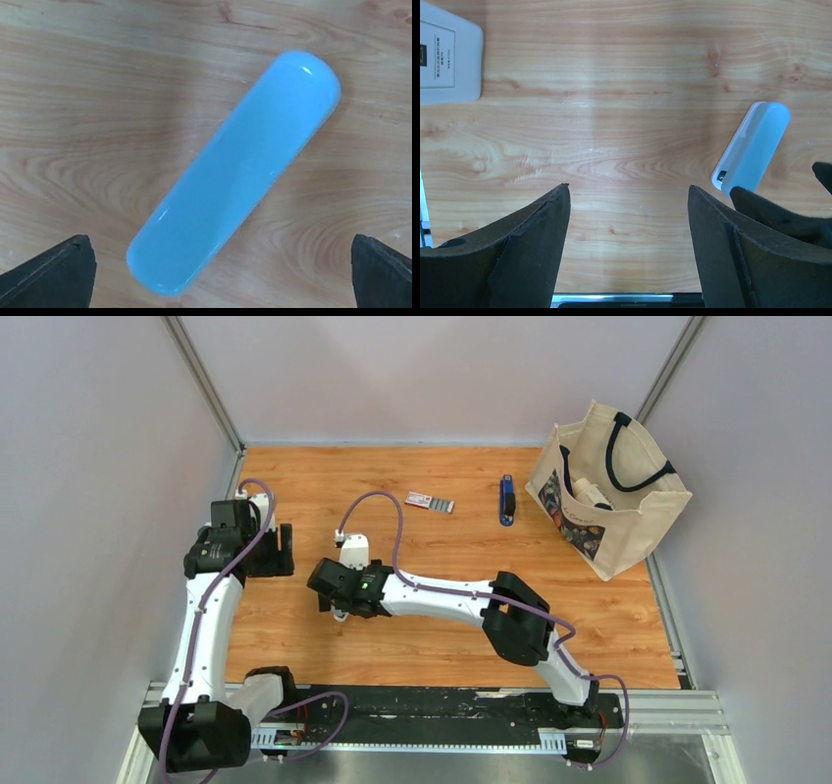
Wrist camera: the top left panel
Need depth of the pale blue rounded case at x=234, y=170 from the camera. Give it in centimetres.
The camera is 16.5 centimetres from the pale blue rounded case at x=234, y=170.
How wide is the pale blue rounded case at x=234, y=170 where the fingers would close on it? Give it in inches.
Looks like 1.1 inches.
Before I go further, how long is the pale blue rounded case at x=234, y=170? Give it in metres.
It's 0.103 metres long.
